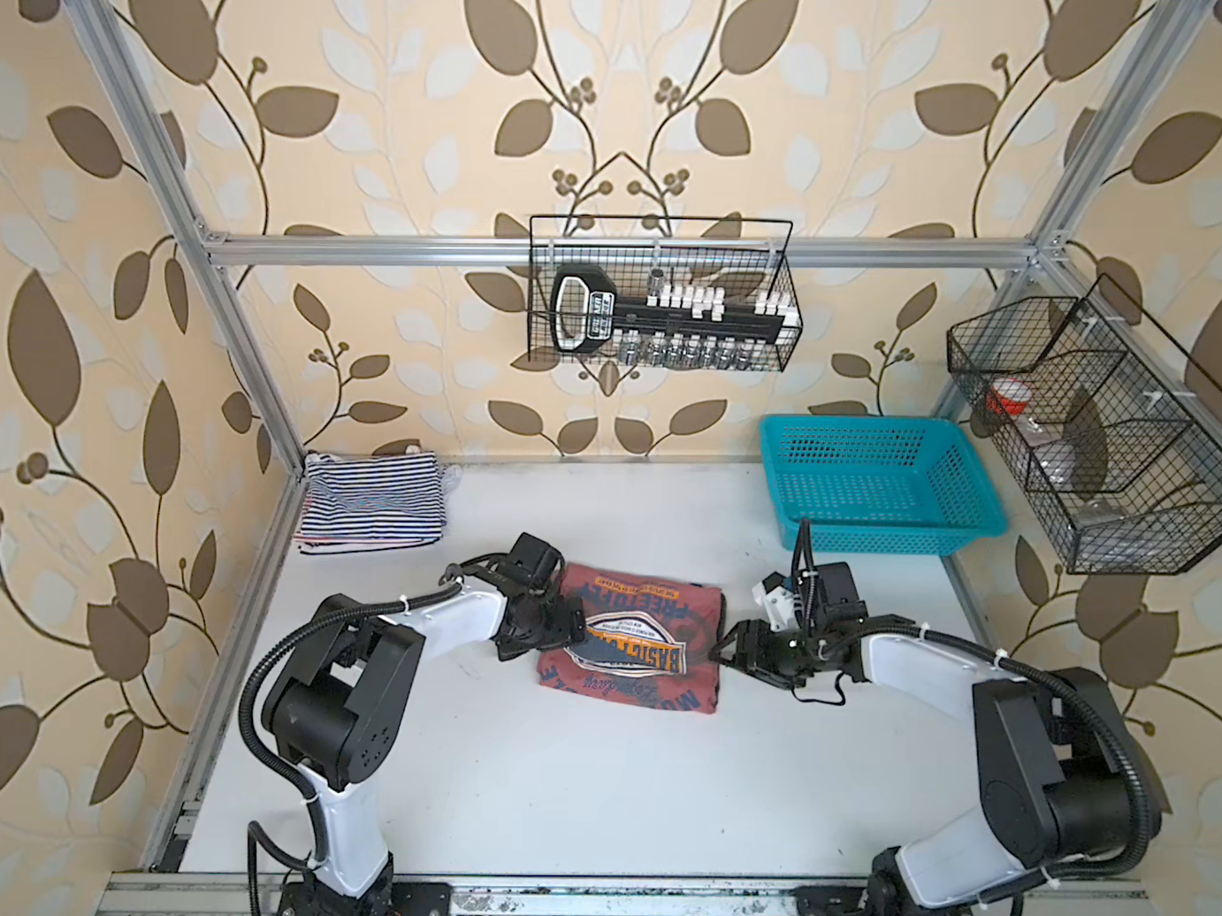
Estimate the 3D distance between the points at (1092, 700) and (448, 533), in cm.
89.2
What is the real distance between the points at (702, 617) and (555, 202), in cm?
63.1
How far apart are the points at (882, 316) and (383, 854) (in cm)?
103.1
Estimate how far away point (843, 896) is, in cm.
76.8
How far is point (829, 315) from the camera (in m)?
1.038
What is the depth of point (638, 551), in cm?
108.3
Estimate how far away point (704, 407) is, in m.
1.170
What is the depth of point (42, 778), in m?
0.686
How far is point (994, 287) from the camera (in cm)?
99.7
